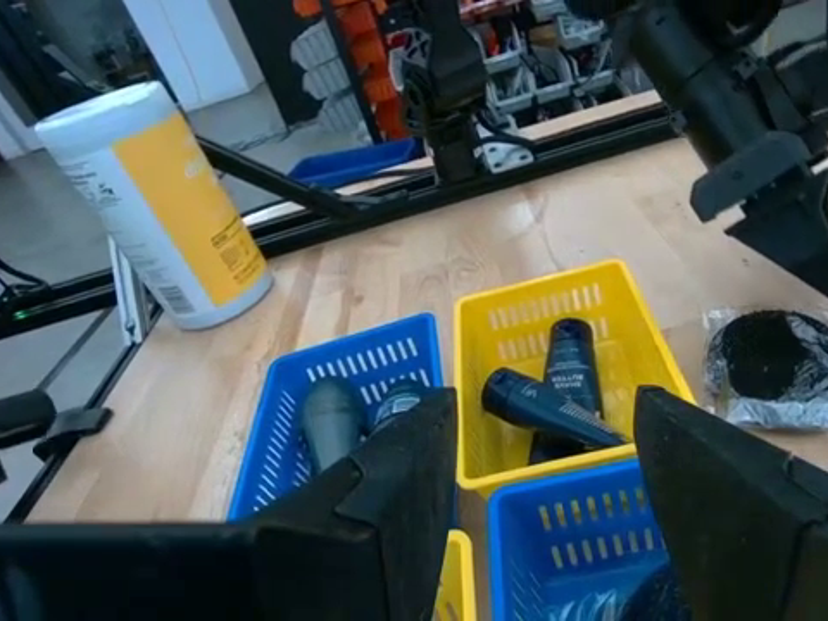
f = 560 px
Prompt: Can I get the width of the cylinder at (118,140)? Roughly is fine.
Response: 4 inches

